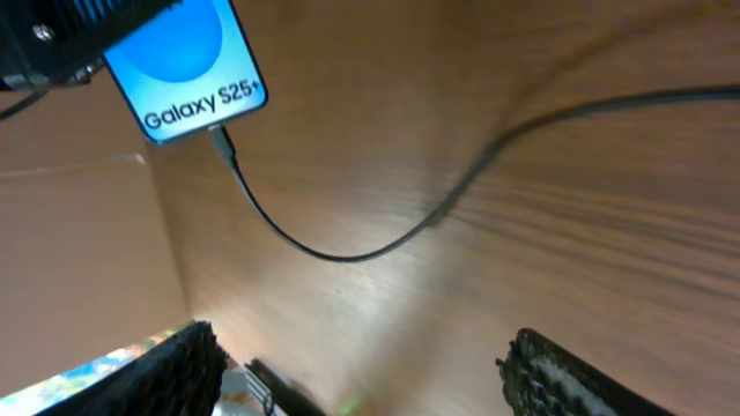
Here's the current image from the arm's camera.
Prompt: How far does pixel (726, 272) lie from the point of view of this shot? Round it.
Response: About 16 centimetres.

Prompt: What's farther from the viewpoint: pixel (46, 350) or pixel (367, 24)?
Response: Pixel (46, 350).

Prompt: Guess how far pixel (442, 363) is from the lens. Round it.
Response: About 29 centimetres.

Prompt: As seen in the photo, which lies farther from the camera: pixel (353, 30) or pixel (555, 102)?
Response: Pixel (353, 30).

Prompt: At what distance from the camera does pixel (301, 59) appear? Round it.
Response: About 32 centimetres.

